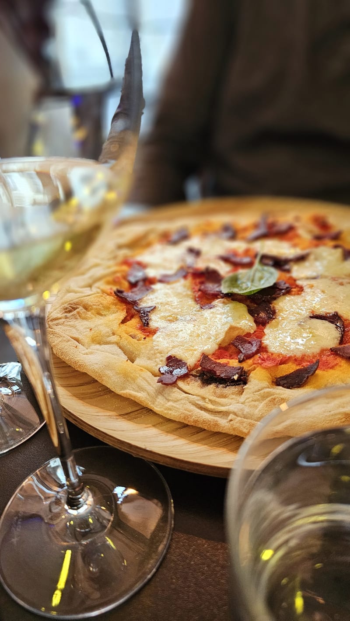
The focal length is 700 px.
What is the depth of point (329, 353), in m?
0.50
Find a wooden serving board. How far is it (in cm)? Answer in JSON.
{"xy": [140, 426], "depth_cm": 45.9}
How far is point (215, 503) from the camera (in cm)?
43.7
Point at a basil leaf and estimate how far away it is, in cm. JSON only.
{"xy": [250, 280], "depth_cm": 56.1}
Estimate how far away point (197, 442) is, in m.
0.45
